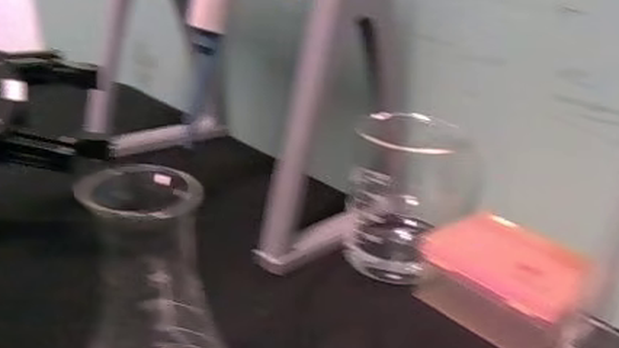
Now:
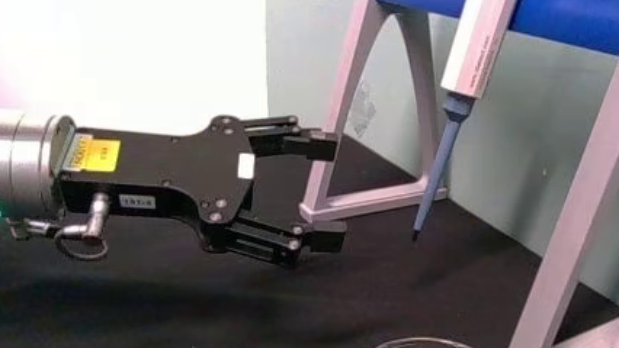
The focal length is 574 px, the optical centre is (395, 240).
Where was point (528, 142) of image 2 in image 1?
[285, 78]
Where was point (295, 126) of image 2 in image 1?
[61, 59]
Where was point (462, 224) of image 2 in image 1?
[240, 154]
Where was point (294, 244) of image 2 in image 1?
[65, 150]
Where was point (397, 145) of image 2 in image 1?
[178, 92]
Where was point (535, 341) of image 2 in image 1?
[279, 220]
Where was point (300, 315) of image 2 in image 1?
[87, 231]
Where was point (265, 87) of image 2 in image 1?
[34, 42]
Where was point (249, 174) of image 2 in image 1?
[18, 97]
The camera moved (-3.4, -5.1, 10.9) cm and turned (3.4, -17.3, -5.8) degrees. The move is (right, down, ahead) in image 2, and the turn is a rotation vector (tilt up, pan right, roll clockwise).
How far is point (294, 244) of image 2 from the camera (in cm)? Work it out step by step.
Same point in image 1: (65, 150)
Lens distortion: small
Without the rotation = (65, 150) rotated by (-3.4, 17.3, 5.8) degrees = (276, 172)
Parallax in y = 172 - 244 = -72 px
Pixels from centre = 172 - 240 = -68 px
Depth = (focal length · move down - pixels from centre · move ahead) / parallax = (574 · (-5.1) - (-68) · 10.9) / (-72) = (-2927.4 - (-741.2)) / (-72) = -2186.2 / (-72) = 30.4 cm
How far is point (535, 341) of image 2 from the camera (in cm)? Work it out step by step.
Same point in image 1: (279, 220)
Lens distortion: small
Without the rotation = (279, 220) rotated by (-3.4, 17.3, 5.8) degrees = (455, 252)
Parallax in y = 252 - 341 = -89 px
Pixels from centre = 252 - 240 = 12 px
Depth = (focal length · move down - pixels from centre · move ahead) / parallax = (574 · (-5.1) - 12 · 10.9) / (-89) = (-2927.4 - 130.8) / (-89) = -3058.2 / (-89) = 34.4 cm
